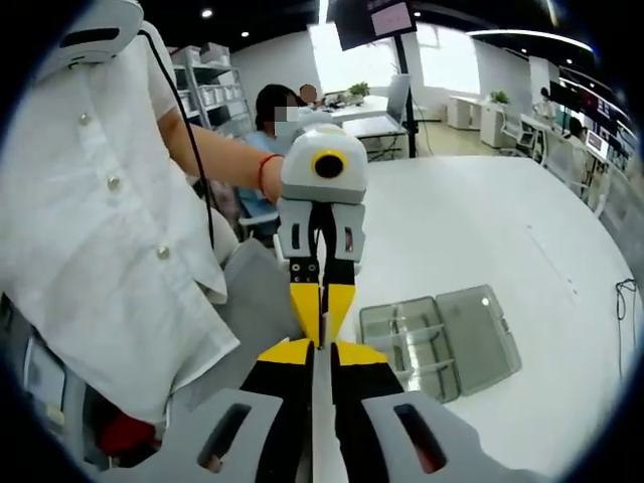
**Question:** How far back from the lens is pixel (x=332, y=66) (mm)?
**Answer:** 3261 mm

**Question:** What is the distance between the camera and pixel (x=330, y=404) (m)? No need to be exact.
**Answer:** 0.24 m

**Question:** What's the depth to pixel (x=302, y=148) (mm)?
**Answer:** 151 mm

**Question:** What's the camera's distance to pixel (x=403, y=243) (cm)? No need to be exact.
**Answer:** 44 cm

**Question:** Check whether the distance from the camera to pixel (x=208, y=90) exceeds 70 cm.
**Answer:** yes

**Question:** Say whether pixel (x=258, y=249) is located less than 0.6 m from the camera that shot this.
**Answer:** yes

